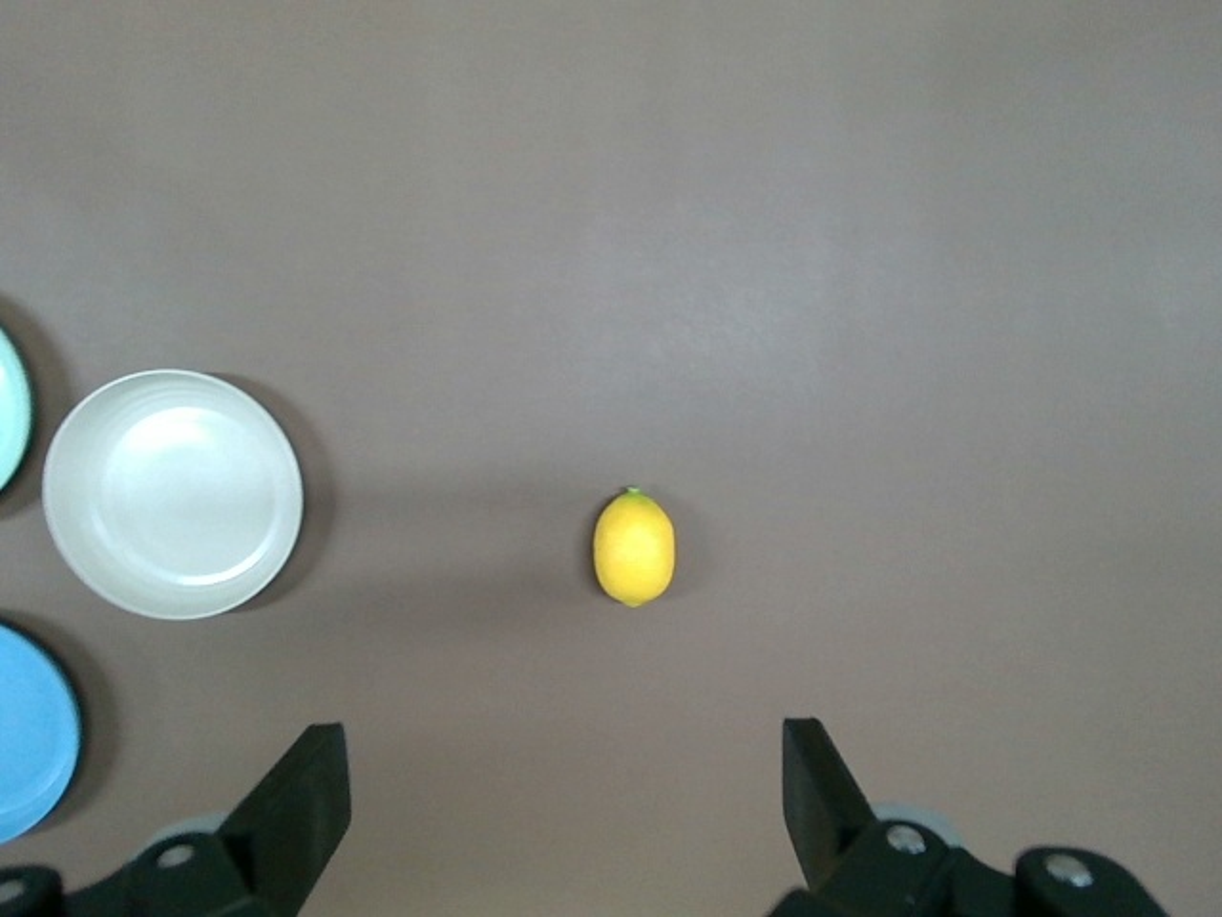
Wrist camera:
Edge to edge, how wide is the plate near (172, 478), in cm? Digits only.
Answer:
19.6
